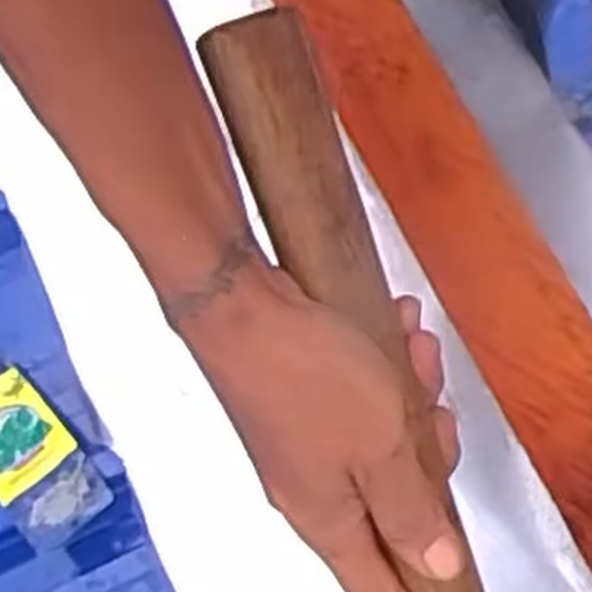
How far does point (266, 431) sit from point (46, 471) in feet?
1.684

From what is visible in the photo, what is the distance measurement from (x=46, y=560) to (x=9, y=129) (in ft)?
1.174

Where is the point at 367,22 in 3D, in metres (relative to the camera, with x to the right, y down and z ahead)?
(0.036, -0.129, 0.544)

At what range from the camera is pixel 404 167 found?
51.3 centimetres

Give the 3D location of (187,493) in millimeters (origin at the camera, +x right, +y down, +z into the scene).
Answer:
(-79, 145, 815)

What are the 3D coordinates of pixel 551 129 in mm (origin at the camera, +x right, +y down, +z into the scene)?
(131, -85, 563)

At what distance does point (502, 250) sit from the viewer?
485mm

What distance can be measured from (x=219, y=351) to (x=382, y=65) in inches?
8.48

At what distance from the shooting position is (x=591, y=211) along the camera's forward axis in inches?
21.55

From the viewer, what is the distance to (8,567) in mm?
839

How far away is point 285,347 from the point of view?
36.9 cm

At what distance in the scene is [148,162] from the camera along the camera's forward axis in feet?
1.187

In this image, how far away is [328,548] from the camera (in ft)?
1.292

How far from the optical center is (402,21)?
1.778 ft

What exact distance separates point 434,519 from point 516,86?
0.882 feet

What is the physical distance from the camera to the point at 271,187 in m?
0.401
